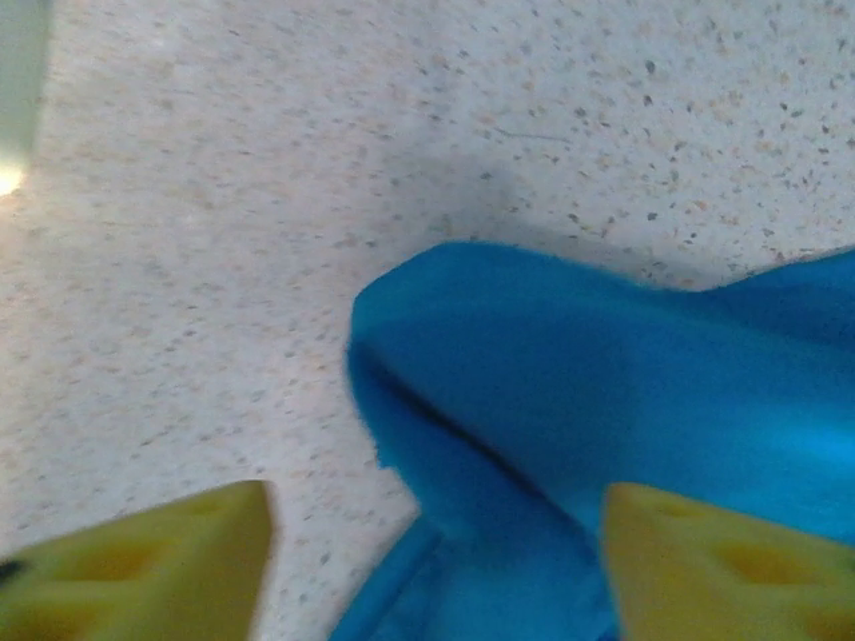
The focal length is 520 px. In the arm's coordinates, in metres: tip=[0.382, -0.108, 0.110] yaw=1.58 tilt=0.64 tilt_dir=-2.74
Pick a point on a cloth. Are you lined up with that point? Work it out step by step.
Cloth: at (524, 381)
Spot straight below the gripper: (501, 455)
Gap right in the image ≈ 0.009 m
Gap up in the image ≈ 0.023 m
Image right, in the arm's axes = (cos(yaw), sin(yaw)) = (cos(1.58), sin(1.58)) = (-0.009, 1.000)
Image up, in the arm's axes = (-sin(yaw), cos(yaw)) = (-1.000, -0.009)
Move = gap right · image right + gap up · image up = 0.009 · (-0.009, 1.000) + 0.023 · (-1.000, -0.009) = (-0.023, 0.009) m
Goal = tip + move = (0.382, -0.108) + (-0.023, 0.009) = (0.359, -0.099) m
Length of the move = √((-0.023)² + 0.009²) = 0.025 m
Lined up (within 0.02 m)? 0.025 ≥ 0.02, so no
